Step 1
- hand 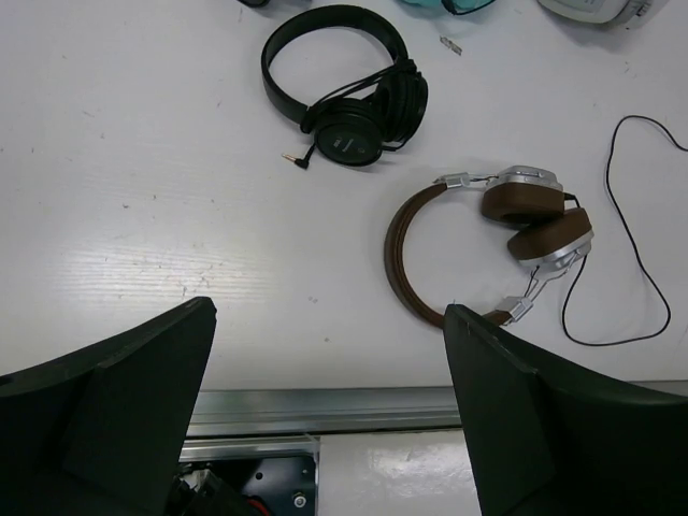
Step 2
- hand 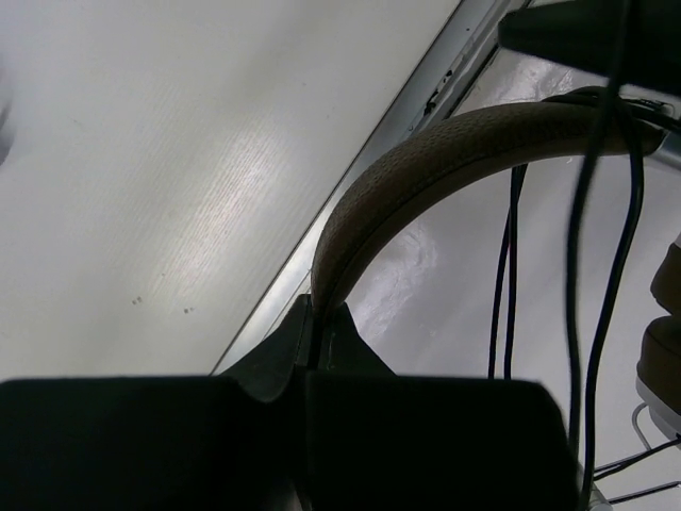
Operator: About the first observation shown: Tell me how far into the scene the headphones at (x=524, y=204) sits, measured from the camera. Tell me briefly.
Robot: 40.7 centimetres or so.
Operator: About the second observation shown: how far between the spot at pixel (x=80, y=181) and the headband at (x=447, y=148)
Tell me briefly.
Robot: About 31.2 centimetres apart.
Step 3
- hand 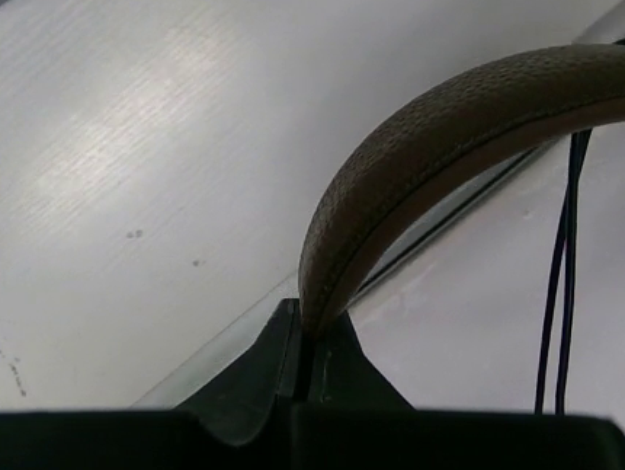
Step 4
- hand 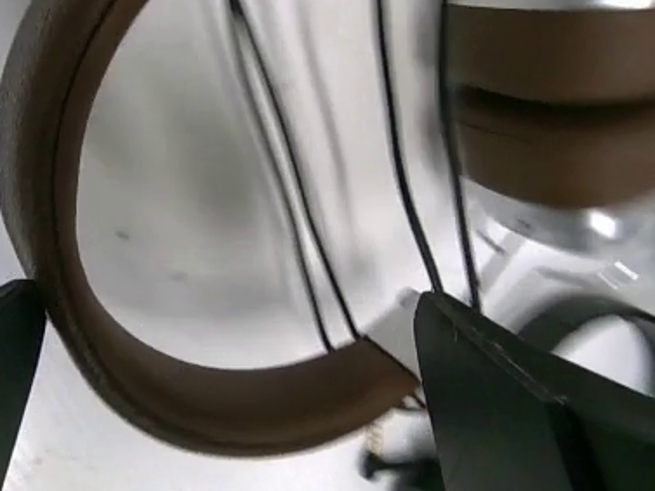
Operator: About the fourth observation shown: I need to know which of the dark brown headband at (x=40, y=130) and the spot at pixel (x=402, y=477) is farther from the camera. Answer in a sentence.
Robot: The spot at pixel (x=402, y=477) lies farther out.
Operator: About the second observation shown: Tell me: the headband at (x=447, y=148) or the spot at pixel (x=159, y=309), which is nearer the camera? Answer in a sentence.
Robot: The closer one is the headband at (x=447, y=148).
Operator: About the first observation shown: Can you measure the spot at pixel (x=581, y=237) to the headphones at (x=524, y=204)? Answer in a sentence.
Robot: I'd say 6.4 centimetres.
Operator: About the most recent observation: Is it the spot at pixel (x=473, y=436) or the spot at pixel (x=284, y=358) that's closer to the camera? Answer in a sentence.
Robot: The spot at pixel (x=473, y=436) is nearer the lens.
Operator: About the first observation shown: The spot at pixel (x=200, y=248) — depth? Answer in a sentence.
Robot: The camera is 38.8 centimetres from the spot at pixel (x=200, y=248).
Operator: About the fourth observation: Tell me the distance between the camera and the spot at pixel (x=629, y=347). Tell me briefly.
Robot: 36.7 centimetres from the camera.
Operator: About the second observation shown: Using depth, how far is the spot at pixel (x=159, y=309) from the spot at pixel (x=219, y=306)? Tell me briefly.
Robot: Just about 5.0 centimetres.
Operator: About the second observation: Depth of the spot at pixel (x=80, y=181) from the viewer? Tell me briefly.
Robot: Roughly 31.6 centimetres from the viewpoint.
